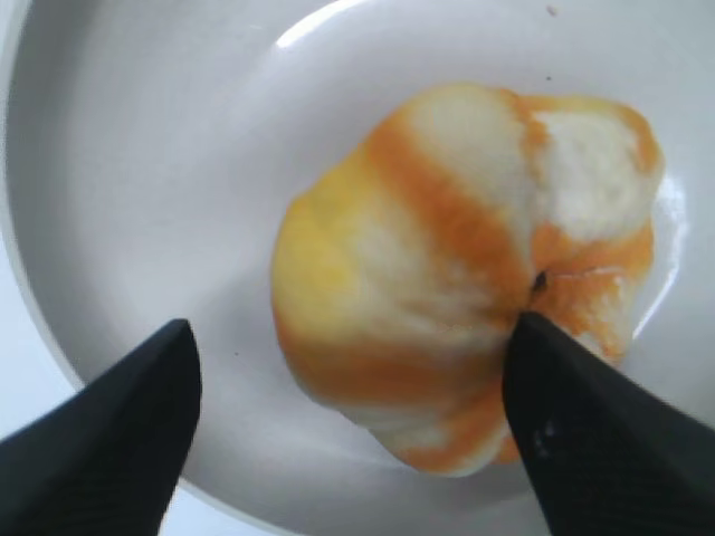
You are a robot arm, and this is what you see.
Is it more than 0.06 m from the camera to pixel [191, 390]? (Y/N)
Y
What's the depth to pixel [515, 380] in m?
~0.115 m
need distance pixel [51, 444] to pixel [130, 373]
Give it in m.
~0.020 m
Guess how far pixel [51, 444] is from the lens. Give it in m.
~0.074 m
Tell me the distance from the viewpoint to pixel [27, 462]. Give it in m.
~0.070 m
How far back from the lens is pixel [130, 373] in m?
~0.093 m
